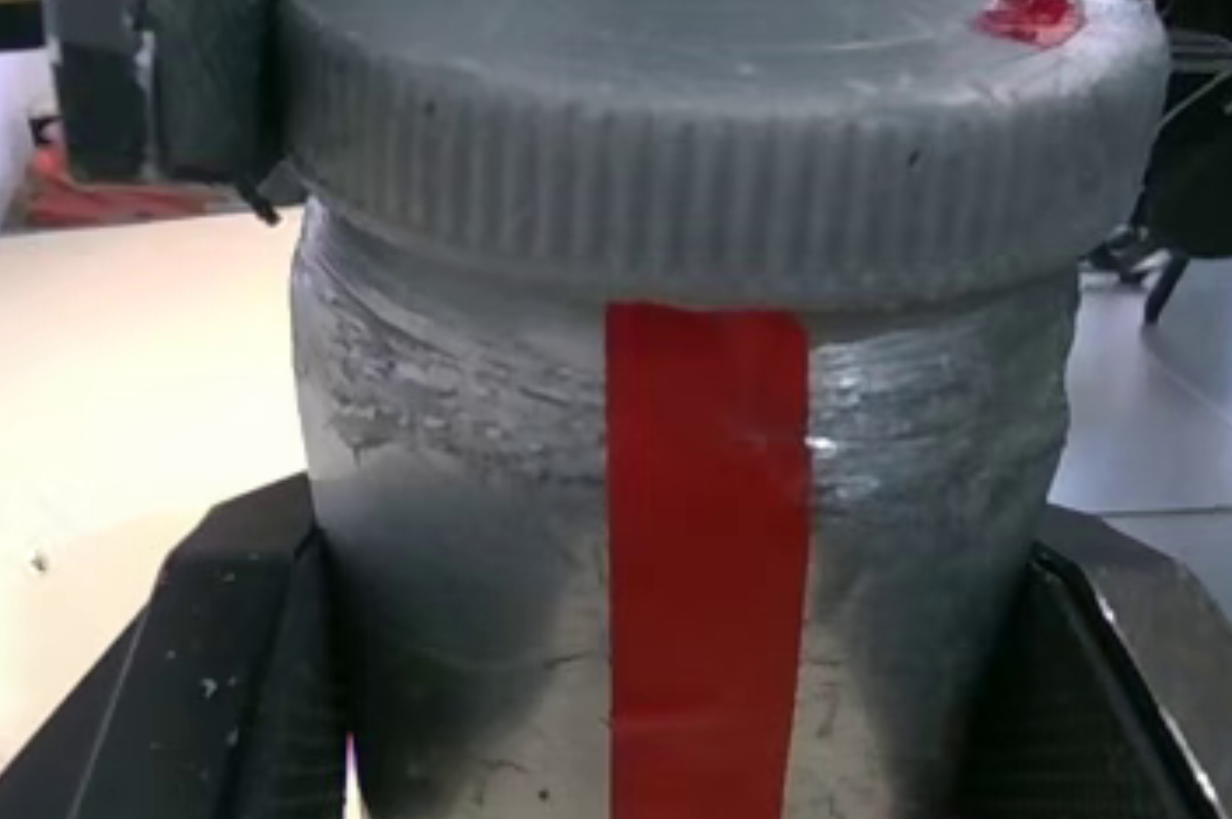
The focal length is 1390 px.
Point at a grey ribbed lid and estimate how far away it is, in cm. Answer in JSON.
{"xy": [719, 99], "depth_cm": 6.0}
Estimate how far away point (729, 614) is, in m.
0.069
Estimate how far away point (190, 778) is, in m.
0.064
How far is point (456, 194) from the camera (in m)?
0.063
